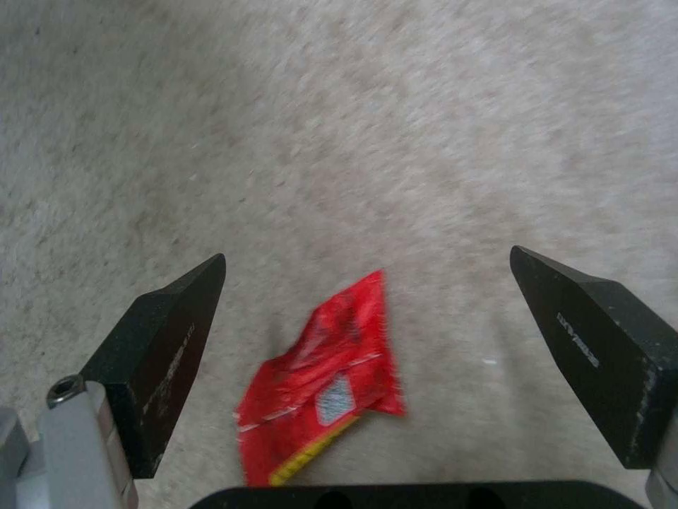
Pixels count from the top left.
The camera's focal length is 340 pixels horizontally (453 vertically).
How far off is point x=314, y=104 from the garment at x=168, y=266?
no garment in view
